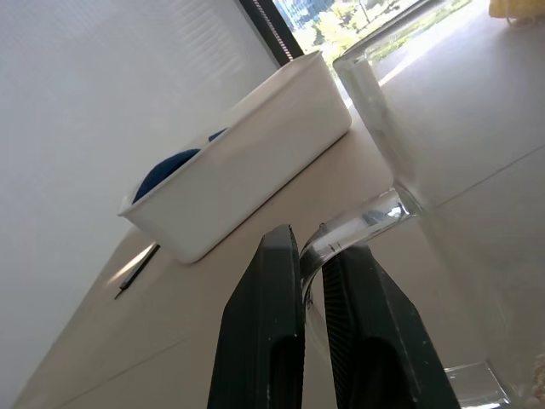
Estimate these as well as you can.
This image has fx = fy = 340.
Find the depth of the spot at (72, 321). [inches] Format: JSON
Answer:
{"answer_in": 17.0}
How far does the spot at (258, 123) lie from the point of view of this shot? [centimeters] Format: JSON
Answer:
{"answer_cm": 33.2}
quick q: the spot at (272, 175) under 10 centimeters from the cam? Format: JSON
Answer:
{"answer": false}
